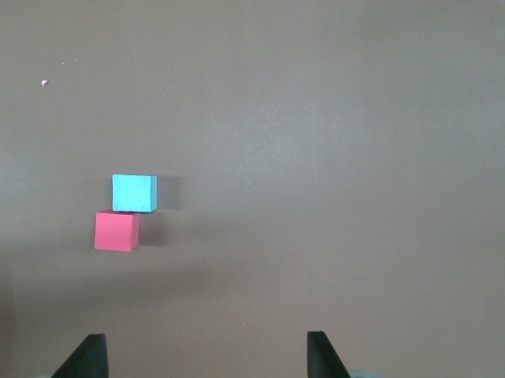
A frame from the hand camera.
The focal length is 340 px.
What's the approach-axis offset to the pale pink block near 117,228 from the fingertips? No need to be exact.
Around 15 in
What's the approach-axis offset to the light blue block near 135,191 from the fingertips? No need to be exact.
Around 15 in
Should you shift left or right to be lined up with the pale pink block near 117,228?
Left
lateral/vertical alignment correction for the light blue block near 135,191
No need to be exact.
Left by 5 in; up by 2 in
